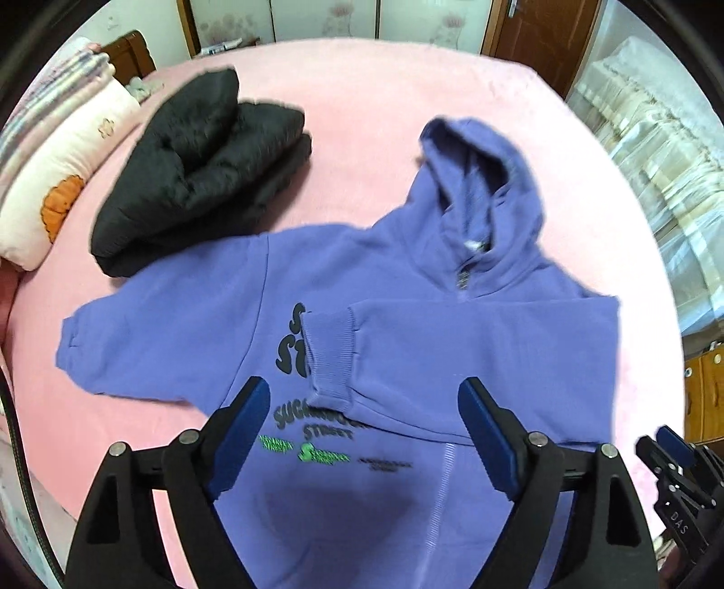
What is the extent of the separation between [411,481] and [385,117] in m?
0.598

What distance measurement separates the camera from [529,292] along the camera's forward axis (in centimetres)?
30.3

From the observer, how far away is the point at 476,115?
19.31 inches

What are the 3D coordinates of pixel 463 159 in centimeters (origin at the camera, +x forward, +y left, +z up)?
(35.8, -15.5, 22.4)

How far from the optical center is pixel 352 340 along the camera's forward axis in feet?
0.859

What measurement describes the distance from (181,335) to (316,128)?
17.02 inches

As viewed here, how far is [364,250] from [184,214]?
0.193 metres

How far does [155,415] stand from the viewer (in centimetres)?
24.6

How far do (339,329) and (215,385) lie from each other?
0.140 m

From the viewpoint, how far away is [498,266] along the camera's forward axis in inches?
11.84

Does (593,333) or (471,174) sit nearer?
(593,333)

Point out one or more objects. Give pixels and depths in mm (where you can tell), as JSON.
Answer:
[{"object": "pink bed", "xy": [371, 100], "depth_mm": 504}, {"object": "purple hoodie", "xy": [407, 345], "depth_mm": 265}, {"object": "pillow", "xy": [59, 181]}, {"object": "folded black padded jacket", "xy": [199, 181], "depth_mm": 216}]

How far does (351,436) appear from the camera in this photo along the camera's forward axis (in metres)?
0.242

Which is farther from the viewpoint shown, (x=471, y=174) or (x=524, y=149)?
(x=524, y=149)

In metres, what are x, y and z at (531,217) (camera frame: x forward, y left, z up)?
(0.299, -0.221, 0.116)

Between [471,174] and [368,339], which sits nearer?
[368,339]

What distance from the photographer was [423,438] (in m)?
0.240

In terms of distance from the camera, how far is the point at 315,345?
256 mm
